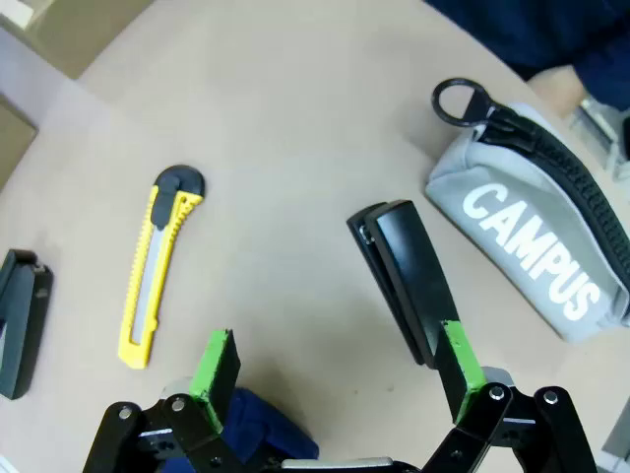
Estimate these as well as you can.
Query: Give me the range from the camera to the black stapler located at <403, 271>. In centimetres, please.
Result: about 20.7 centimetres
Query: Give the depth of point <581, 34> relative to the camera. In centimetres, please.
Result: about 26.7 centimetres
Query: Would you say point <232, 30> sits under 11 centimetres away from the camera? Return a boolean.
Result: false
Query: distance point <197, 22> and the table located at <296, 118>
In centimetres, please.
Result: about 12.9 centimetres
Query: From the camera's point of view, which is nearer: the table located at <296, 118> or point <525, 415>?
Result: point <525, 415>
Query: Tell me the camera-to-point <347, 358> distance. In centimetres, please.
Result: about 24.5 centimetres
